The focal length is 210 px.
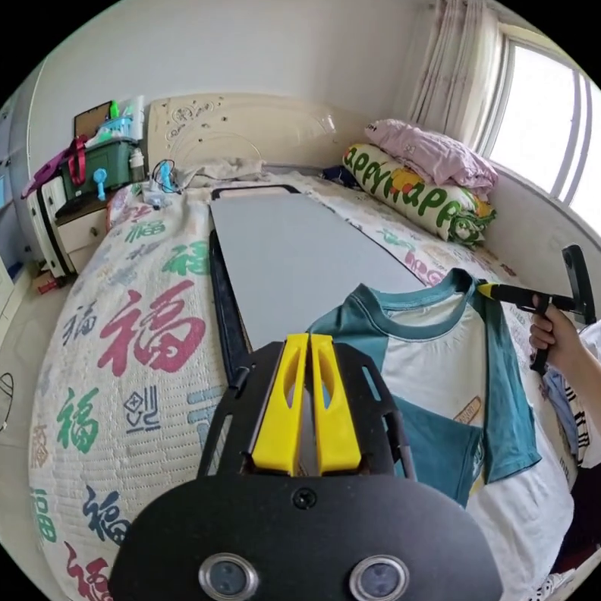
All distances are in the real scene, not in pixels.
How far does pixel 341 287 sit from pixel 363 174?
182.4 centimetres

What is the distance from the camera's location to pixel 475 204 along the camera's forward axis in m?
1.331

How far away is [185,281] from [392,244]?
96.7 cm

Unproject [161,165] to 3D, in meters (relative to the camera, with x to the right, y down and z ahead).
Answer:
(-1.084, -1.093, 1.305)

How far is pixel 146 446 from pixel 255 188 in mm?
1691

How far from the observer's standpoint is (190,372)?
41.6 cm

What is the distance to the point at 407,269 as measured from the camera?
32.91 inches

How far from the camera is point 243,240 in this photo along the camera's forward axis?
0.830 meters

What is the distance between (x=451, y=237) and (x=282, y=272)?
1559mm

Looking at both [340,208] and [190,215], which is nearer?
[190,215]

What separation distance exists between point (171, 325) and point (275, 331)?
11.13 inches

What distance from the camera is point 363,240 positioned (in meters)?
0.967

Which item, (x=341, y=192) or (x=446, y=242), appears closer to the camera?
(x=446, y=242)

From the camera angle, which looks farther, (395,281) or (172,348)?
(395,281)

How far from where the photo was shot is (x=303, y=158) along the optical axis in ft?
7.462

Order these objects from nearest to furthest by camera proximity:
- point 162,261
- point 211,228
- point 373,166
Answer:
point 162,261, point 211,228, point 373,166

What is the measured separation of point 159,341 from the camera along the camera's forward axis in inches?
18.26

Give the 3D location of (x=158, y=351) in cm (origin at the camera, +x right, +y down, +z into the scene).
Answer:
(-34.7, 11.2, 44.2)

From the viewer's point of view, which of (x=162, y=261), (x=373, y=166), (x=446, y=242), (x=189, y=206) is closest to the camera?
(x=162, y=261)

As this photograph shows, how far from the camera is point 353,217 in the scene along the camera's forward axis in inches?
50.50

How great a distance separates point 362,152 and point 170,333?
234.1cm

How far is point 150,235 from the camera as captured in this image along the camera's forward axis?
35.44 inches

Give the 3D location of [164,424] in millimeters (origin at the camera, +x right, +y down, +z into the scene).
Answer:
(-270, 228, 318)
